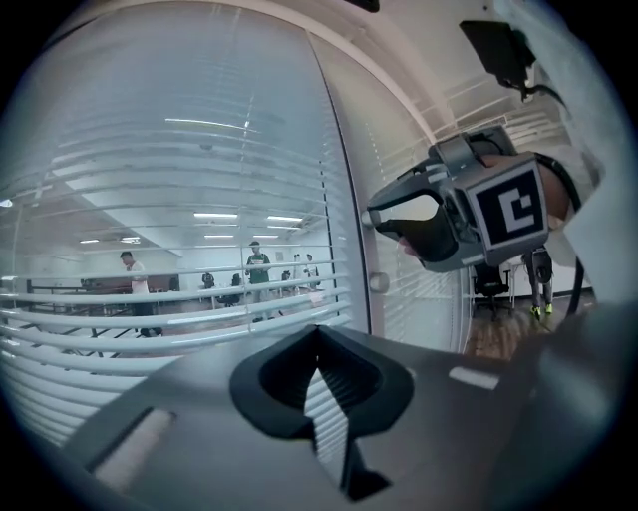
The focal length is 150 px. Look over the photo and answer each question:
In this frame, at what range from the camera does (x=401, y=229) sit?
0.164 meters

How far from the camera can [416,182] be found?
0.421ft

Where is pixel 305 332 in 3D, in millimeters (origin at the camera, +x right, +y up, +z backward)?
(-8, -50, -89)

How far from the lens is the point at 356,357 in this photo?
0.064 m

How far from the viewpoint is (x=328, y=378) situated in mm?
86

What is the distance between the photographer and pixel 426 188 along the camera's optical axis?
0.127 m

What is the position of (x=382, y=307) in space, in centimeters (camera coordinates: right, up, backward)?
(7.0, -5.8, -15.1)

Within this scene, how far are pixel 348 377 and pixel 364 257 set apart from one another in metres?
0.107

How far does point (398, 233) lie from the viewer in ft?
0.564

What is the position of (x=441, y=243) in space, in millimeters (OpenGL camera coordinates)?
(115, 11, -117)

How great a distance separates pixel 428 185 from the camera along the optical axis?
4.87 inches

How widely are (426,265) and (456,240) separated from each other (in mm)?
41

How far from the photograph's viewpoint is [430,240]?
0.129 meters

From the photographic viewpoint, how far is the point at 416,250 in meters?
0.142
